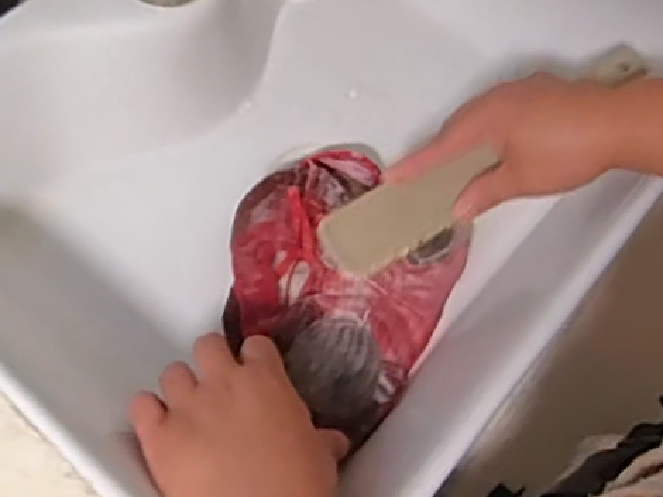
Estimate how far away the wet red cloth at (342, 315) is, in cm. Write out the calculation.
Endpoints: (467, 227), (318, 427)
Physical span: about 15.7 cm
Span in pixels = sqrt((467 - 318)^2 + (427 - 227)^2) = 249 px
Focal length: about 790 px
Depth = focal length * physical span / span in pixels = 790 * 15.7 / 249 = 49.8 cm
